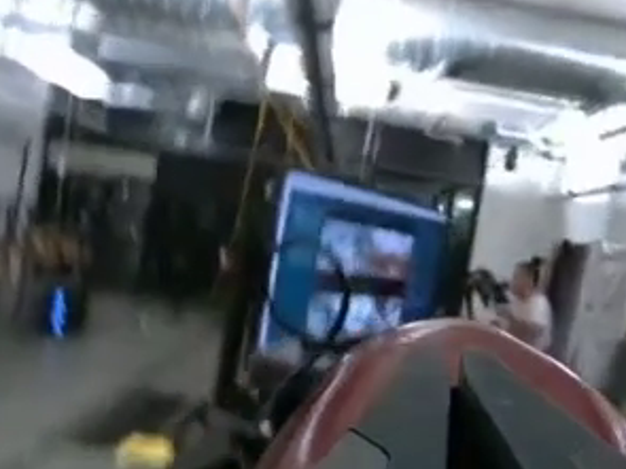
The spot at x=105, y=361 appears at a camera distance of 5.5m.
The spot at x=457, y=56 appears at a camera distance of 4.5m.
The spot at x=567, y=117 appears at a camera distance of 4.9m.
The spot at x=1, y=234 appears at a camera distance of 5.0m.
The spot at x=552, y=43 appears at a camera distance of 4.2m.
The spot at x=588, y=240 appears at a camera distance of 4.9m.
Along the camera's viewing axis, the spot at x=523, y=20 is 4.2m out.
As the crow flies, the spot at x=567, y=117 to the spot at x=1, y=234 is 4.1m.
